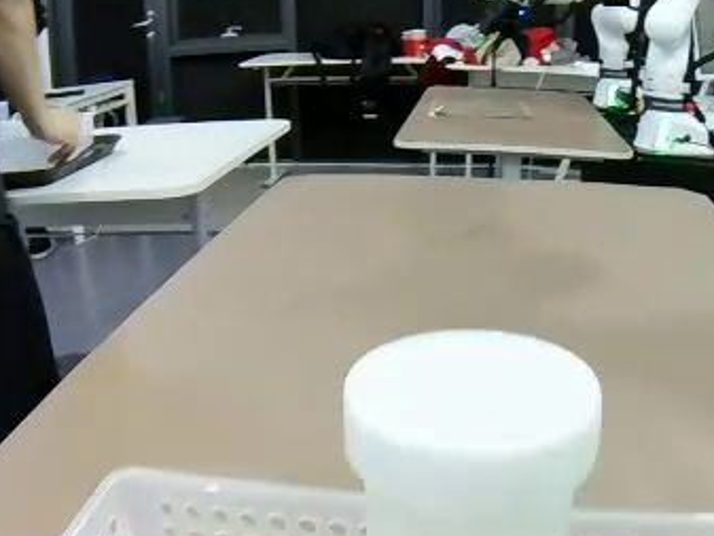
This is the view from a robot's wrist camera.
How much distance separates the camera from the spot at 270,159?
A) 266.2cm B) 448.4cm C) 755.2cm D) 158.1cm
B
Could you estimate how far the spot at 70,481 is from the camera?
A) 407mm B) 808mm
A
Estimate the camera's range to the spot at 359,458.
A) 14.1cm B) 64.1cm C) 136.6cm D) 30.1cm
A
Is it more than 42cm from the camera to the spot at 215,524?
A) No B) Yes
A
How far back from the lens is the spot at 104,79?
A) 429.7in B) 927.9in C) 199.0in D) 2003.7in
C
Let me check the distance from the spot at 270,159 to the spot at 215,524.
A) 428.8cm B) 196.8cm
A
